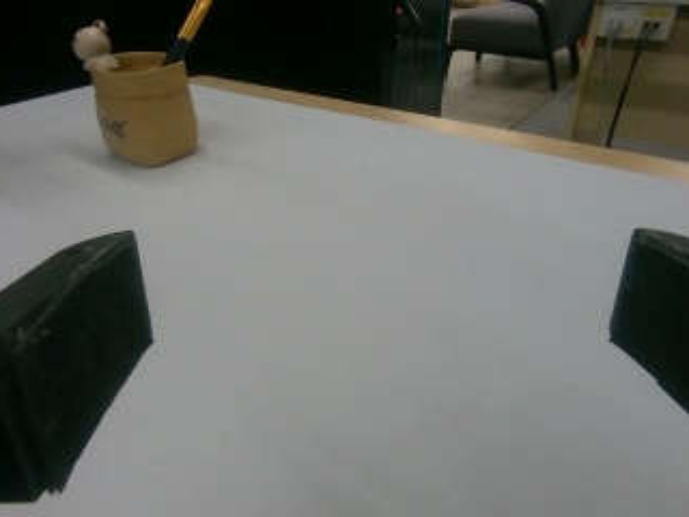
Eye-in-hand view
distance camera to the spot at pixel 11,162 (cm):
40.8
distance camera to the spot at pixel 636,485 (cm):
15.5
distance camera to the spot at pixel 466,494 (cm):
15.5
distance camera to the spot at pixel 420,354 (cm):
20.9
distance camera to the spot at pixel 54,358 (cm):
6.5
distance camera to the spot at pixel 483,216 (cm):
31.0
